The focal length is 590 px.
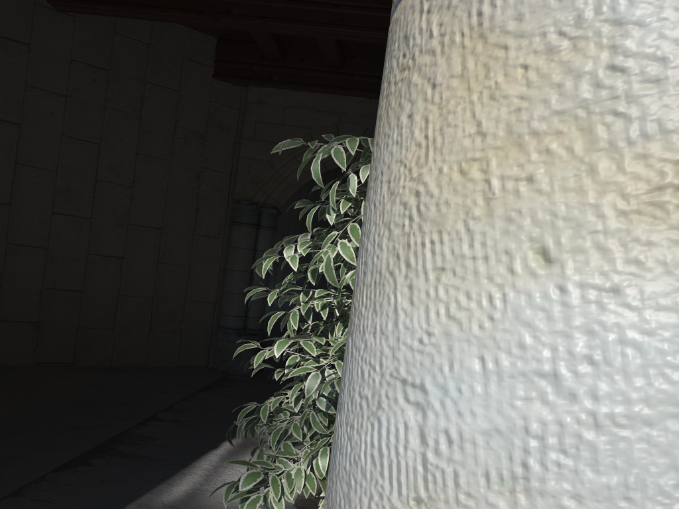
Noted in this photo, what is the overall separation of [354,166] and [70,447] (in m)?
2.79

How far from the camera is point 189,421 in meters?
4.13

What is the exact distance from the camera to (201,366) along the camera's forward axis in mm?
6116

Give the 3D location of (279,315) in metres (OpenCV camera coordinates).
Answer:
(-0.14, 0.08, 1.36)

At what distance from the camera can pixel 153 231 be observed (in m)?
5.69

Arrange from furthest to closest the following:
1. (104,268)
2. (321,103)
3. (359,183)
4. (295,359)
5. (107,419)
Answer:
(359,183), (321,103), (104,268), (107,419), (295,359)

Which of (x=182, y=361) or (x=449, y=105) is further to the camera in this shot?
(x=182, y=361)

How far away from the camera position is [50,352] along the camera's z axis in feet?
17.3

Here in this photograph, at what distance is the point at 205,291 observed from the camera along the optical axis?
6062 mm

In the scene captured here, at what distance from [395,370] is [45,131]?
5.64m

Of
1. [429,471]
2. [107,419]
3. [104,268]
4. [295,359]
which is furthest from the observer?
[104,268]

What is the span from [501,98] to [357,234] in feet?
3.29

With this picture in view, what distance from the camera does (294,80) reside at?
5.81 meters

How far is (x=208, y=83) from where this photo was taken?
19.3ft

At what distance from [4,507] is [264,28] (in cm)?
357

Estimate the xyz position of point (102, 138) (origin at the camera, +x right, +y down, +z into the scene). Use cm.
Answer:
(-215, -131, 534)

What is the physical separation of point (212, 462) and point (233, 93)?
400cm

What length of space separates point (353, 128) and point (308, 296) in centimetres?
472

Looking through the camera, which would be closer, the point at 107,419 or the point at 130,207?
the point at 107,419

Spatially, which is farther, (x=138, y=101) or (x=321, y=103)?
(x=321, y=103)

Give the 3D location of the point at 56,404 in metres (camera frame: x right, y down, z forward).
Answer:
(-1.98, 0.86, 4.11)

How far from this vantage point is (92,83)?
5.25 meters

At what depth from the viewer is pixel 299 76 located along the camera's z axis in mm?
5806
